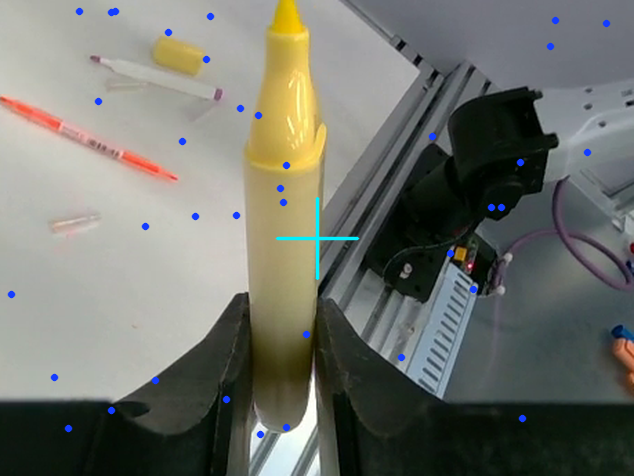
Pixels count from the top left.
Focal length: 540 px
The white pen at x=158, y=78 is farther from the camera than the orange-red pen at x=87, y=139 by 6 cm.
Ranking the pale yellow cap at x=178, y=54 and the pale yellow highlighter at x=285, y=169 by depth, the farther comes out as the pale yellow cap.
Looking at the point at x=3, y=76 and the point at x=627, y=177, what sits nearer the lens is the point at x=3, y=76.
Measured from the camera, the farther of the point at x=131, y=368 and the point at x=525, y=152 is the point at x=525, y=152.
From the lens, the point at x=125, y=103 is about 43 cm away.
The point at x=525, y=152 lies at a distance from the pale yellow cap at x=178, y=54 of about 30 cm.
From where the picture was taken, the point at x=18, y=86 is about 39 cm away.
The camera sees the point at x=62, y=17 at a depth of 44 cm.
